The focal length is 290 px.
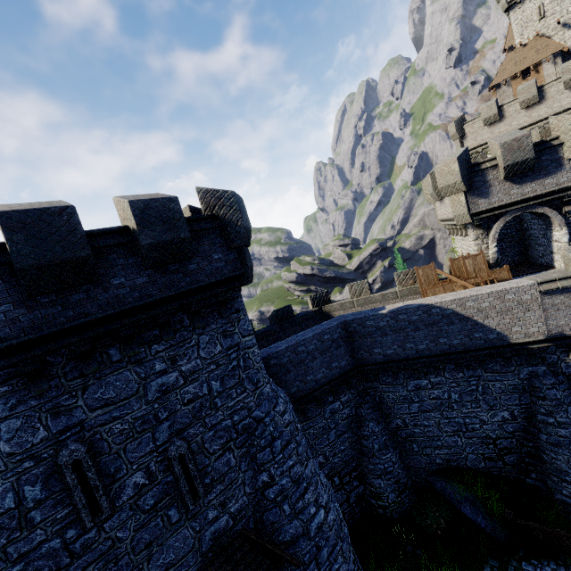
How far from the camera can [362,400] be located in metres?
15.5

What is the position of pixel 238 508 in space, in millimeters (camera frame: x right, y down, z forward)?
(-1541, 7322, 9391)

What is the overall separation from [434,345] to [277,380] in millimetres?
7688

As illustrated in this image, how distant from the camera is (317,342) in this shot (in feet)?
46.2

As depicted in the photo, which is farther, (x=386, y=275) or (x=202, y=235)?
(x=386, y=275)

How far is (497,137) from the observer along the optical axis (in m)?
15.2

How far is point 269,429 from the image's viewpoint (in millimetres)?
10125

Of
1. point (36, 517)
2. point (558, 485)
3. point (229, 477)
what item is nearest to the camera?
point (36, 517)

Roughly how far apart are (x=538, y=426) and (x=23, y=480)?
18874mm

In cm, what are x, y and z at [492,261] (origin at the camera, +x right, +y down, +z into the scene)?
(1175, -134, 1617)

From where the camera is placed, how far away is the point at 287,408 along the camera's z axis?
431 inches

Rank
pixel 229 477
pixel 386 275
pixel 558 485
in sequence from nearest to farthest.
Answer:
pixel 229 477 → pixel 558 485 → pixel 386 275

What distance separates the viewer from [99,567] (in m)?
6.95

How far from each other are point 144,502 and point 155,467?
84 cm

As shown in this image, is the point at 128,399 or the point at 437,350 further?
the point at 437,350

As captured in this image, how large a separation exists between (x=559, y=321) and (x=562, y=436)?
16.8ft

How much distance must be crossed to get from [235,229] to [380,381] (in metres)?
11.4

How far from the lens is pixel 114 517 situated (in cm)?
725

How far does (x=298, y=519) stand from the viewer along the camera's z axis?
10.0 meters

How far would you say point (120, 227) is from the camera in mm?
7648

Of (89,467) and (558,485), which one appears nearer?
(89,467)

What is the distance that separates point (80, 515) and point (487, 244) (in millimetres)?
20541

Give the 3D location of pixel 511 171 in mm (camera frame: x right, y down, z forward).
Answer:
(11635, -5852, 14688)
